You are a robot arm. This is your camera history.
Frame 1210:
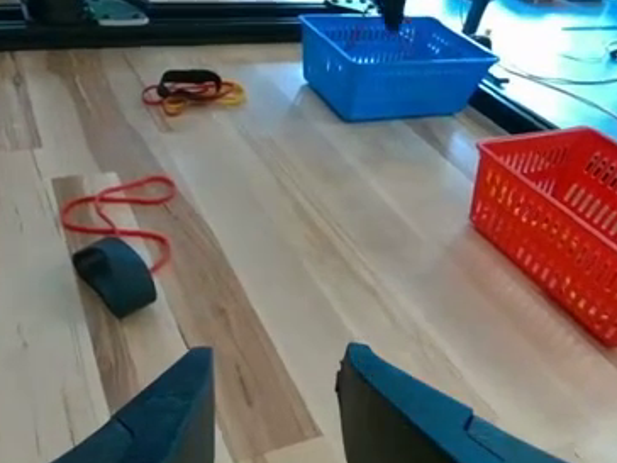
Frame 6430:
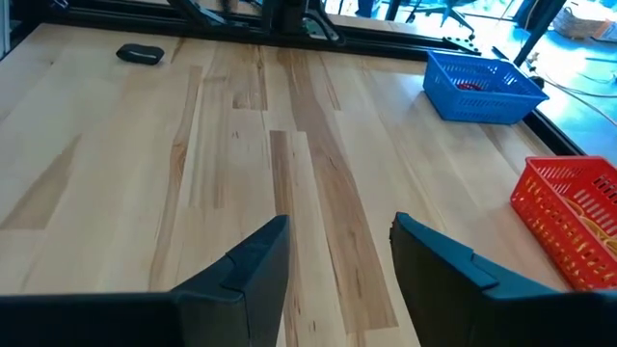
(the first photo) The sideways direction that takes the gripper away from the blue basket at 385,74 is left.
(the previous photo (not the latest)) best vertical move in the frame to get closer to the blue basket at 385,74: up
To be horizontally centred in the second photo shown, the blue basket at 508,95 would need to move left.
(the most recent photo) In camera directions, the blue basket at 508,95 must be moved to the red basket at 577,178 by 0.042 m to the right, 0.112 m down and 0.062 m back.
